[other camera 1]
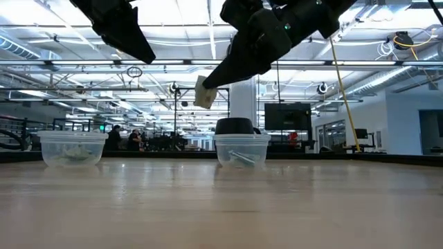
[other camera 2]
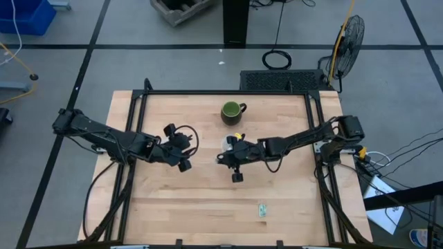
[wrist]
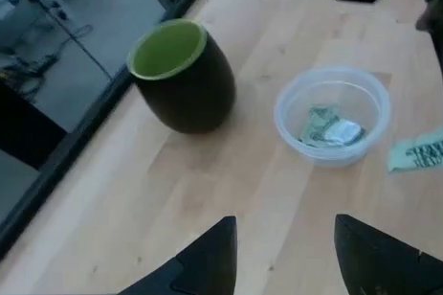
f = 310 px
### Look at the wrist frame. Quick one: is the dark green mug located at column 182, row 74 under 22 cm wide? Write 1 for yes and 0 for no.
1

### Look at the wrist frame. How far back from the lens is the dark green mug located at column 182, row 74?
about 29.2 cm

